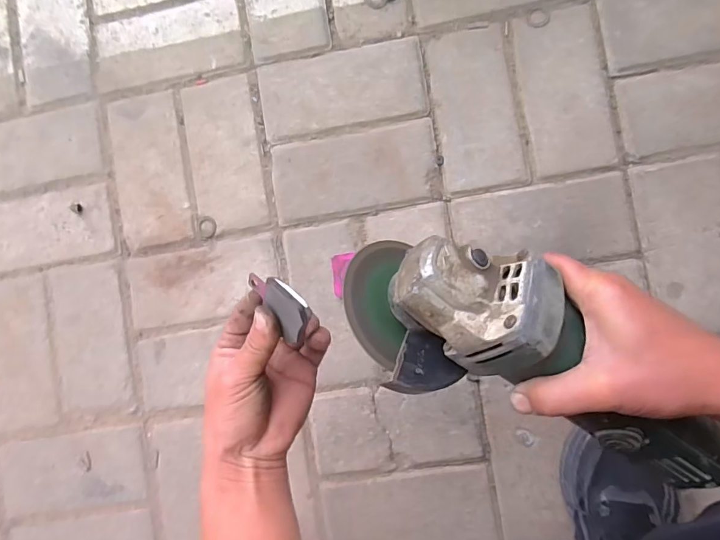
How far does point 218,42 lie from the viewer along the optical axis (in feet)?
1.80

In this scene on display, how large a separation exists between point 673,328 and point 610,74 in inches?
14.62

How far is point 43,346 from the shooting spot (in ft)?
1.85

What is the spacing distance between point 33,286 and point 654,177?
73.5 cm

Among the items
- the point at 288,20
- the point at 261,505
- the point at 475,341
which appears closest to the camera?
the point at 475,341

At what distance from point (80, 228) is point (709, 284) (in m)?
0.72

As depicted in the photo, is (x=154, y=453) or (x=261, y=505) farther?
(x=154, y=453)

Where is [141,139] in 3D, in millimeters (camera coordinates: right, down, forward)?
(-268, -160, 559)

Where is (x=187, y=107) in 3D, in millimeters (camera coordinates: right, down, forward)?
(-210, -198, 555)

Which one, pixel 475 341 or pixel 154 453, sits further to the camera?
pixel 154 453

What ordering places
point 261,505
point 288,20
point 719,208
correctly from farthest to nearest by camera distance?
point 288,20 > point 719,208 > point 261,505

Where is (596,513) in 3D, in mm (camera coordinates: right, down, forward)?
(224, 230, 418)

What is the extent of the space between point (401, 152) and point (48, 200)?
442 millimetres

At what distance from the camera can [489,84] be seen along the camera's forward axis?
0.51 metres

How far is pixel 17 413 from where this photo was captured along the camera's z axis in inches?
22.38

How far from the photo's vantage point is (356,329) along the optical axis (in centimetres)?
27.9

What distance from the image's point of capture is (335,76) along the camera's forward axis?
20.71 inches

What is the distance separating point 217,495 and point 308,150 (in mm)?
370

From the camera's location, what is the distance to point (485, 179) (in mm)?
507

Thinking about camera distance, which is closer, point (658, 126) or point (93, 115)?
point (658, 126)

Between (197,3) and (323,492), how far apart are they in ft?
1.98

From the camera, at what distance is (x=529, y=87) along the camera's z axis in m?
0.50

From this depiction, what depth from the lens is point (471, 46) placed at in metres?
0.51
